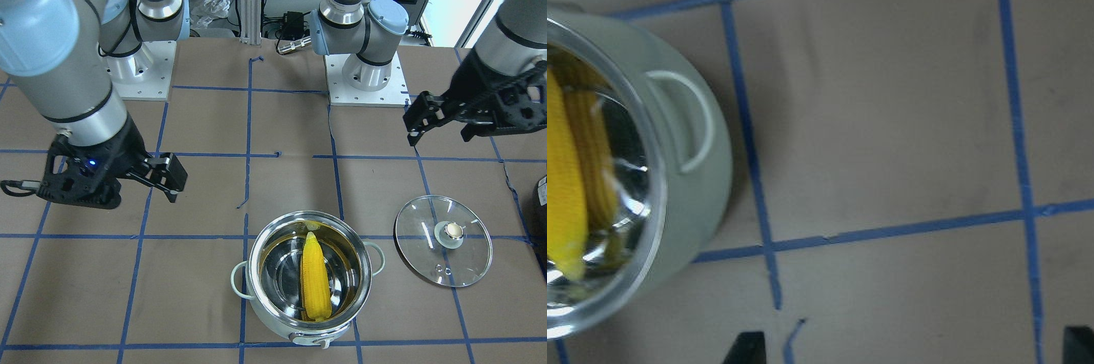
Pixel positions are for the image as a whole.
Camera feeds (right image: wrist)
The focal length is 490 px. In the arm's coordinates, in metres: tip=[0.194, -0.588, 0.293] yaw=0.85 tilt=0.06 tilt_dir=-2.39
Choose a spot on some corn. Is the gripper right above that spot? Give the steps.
Corn: pixel (557, 174)
Where the gripper would land: (911, 196)
Offset right in the image: about -0.277 m
Offset up in the image: about 0.034 m
Image right, in the arm's axes = (cos(yaw), sin(yaw)) = (cos(0.85), sin(0.85)) = (0.660, 0.751)
Image up, in the arm's axes = (-sin(yaw), cos(yaw)) = (-0.751, 0.660)
Move = offset right * image right + offset up * image up = -0.277 * (0.660, 0.751) + 0.034 * (-0.751, 0.660) = (-0.208, -0.186) m
New position = tip + move = (0.194, -0.588) + (-0.208, -0.186) = (-0.014, -0.774) m
Distance to move = sqrt((-0.208)^2 + (-0.186)^2) = 0.279 m
Lined up (within 0.02 m)? 0.279 >= 0.02, so no
